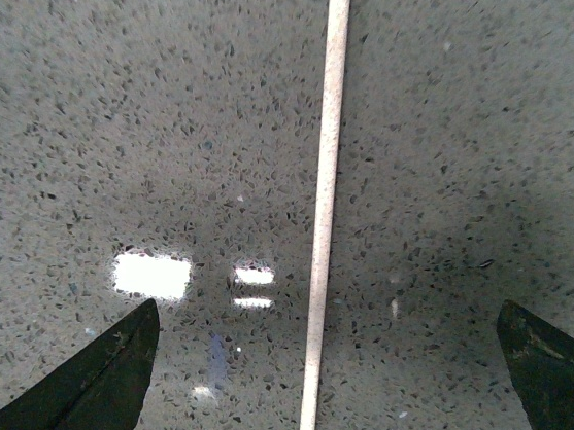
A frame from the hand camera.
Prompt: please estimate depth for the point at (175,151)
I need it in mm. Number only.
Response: 142

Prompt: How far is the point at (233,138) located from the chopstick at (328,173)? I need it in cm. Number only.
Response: 3.5

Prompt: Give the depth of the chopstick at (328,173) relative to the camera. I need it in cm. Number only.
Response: 13.6

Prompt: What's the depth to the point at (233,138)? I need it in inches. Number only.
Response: 5.5

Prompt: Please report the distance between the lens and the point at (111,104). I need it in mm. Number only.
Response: 141

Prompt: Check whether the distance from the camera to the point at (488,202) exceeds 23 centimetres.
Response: No.

